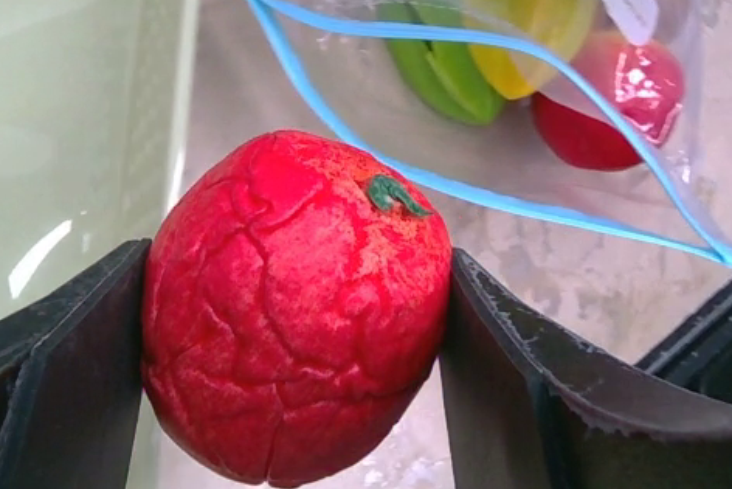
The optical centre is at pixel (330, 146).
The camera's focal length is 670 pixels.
What translation vector, in millimetres, points from the camera to the teal-blue zip strip? Axes: x right, y down, z forward.
Answer:
-28, -61, 287
